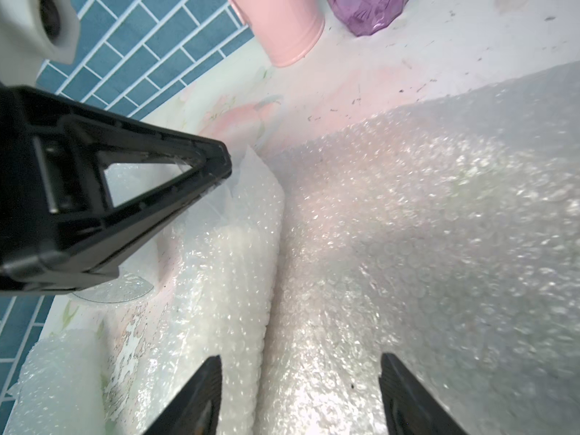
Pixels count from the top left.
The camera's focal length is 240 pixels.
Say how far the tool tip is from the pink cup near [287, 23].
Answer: 358 millimetres
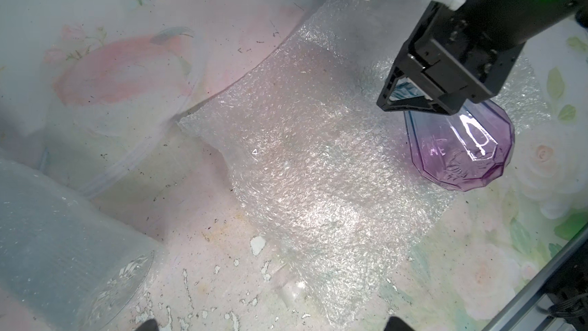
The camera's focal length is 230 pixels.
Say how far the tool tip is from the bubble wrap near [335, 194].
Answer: 216 millimetres
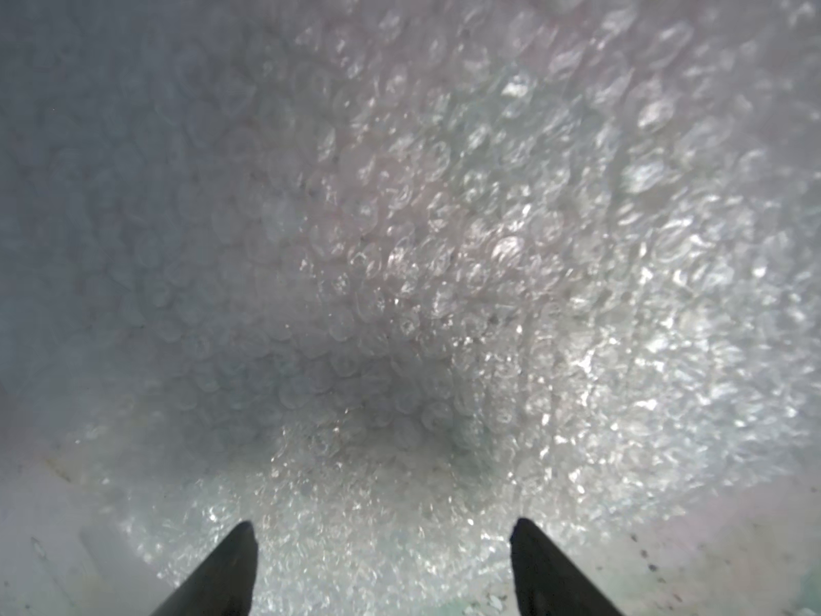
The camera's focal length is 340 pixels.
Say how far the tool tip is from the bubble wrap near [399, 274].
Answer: 64 millimetres
